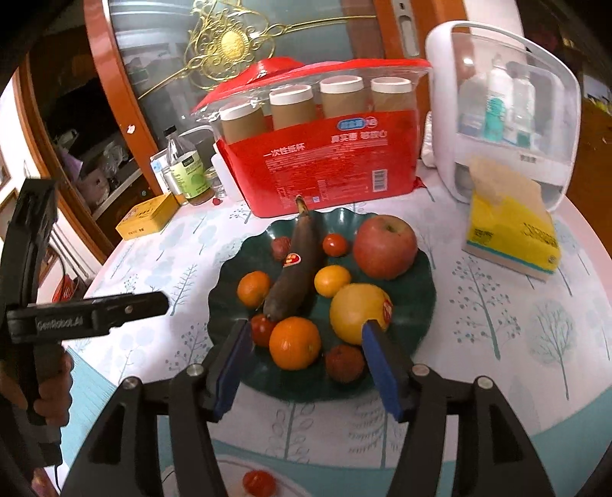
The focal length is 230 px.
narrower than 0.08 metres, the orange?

yep

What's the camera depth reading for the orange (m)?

0.177 metres

